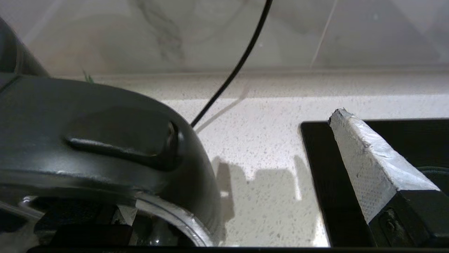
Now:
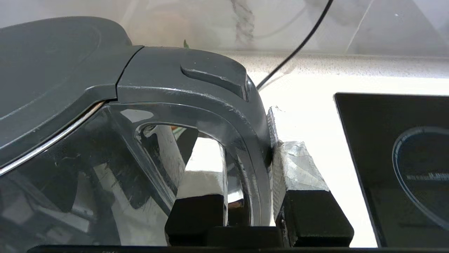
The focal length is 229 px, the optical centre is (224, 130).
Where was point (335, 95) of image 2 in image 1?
[301, 125]
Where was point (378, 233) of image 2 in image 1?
out of view
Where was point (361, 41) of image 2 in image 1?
[329, 53]
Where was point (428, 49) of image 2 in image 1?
[416, 59]
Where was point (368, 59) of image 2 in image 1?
[342, 74]
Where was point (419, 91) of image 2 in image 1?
[409, 114]
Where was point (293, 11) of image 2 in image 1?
[230, 17]
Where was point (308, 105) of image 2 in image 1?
[264, 143]
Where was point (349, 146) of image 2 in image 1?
[319, 202]
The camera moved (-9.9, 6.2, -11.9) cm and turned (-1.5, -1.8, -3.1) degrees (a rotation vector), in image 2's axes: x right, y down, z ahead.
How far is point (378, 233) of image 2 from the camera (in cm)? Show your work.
In image 1: out of view, so can't triangulate
Estimated depth ≈ 32.2 cm
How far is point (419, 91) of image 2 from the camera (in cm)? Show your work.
In image 1: (409, 114)
Lens distortion: small
With the camera's turn undone = (409, 114) rotated by (1.5, 1.8, 3.1) degrees = (422, 118)
Shift in y = 118 - 91 = 27 px
Pixels from centre = 118 - 130 = -12 px
Depth = (focal length * move down - pixels from centre * move ahead) / shift = (229 * 6.2 - (-12) * (-11.9)) / 27 = (1419.8 - 142.8) / 27 = 1277 / 27 = 47.3 cm
